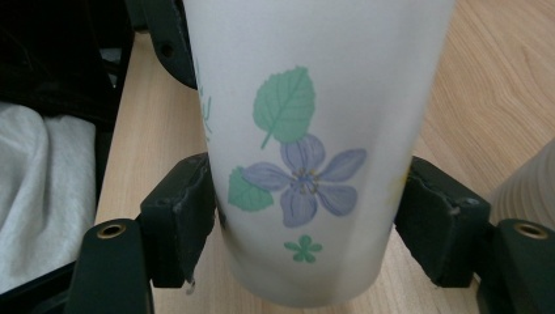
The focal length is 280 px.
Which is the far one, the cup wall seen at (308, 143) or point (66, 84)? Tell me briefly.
For the cup wall seen at (308, 143) versus point (66, 84), the deeper object is point (66, 84).

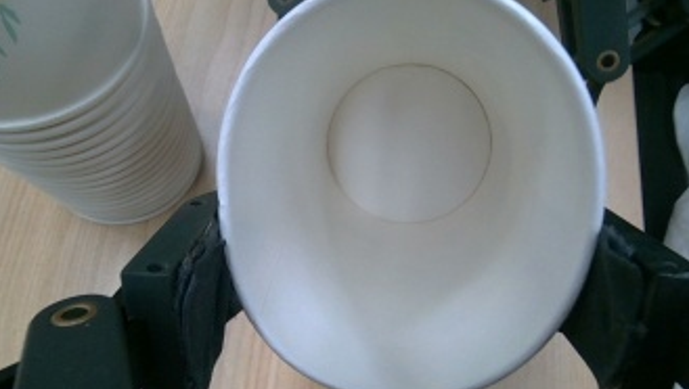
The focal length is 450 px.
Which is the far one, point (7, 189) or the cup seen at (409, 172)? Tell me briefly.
For point (7, 189) versus the cup seen at (409, 172), the deeper object is point (7, 189).

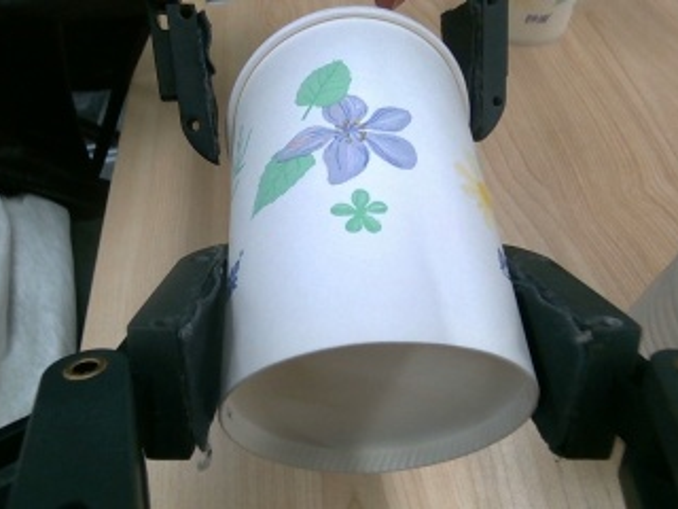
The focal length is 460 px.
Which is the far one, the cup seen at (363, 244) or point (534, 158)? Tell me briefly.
For the cup seen at (363, 244) versus point (534, 158), the deeper object is point (534, 158).

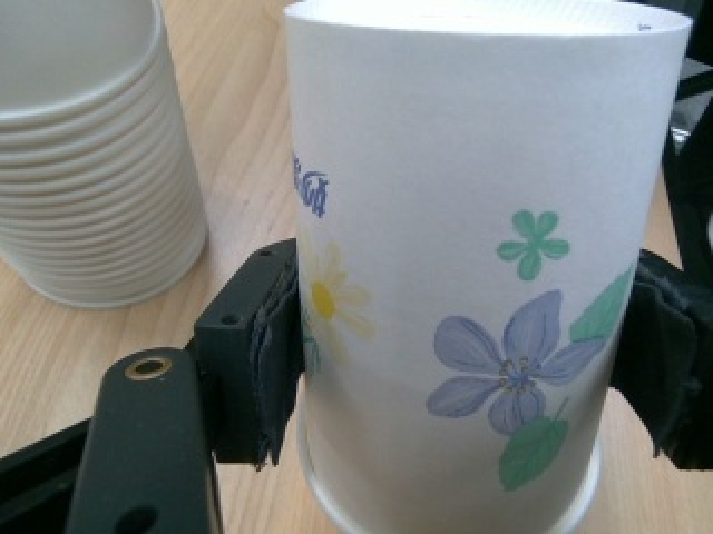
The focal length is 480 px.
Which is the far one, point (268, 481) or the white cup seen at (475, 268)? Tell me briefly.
For point (268, 481) versus the white cup seen at (475, 268), the deeper object is point (268, 481).

